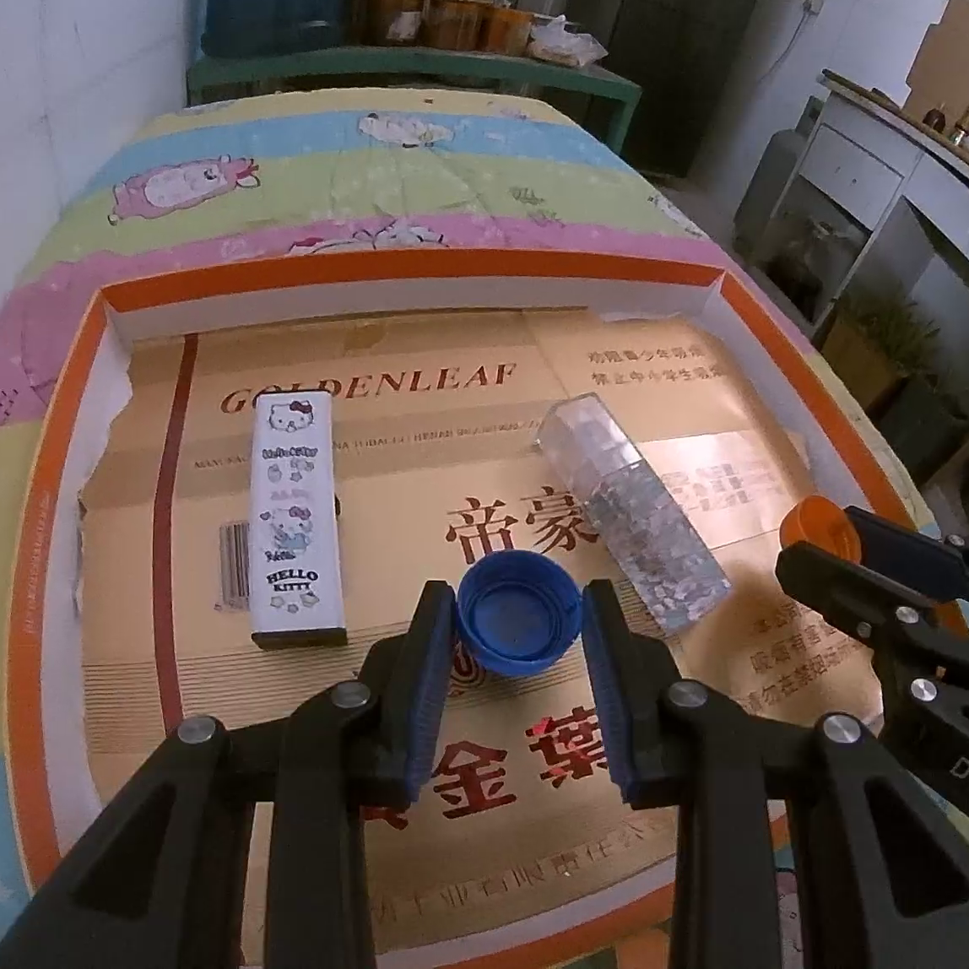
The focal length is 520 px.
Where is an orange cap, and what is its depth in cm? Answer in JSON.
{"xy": [814, 527], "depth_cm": 14.9}
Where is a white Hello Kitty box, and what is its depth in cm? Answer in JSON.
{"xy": [295, 518], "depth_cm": 12.8}
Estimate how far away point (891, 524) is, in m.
0.14
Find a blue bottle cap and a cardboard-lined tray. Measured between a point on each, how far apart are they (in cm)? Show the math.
Blue bottle cap: at (519, 615), depth ≈ 12.1 cm
Cardboard-lined tray: at (409, 282), depth ≈ 20.1 cm
Difference across the image ≈ 11.9 cm
Depth difference = 20.1 - 12.1 = 8.0 cm
Straight-line distance = √(difference across the image² + depth difference²) = √(11.9² + 8.0²) = 14.3 cm
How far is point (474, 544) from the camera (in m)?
0.15
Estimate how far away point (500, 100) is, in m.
0.51
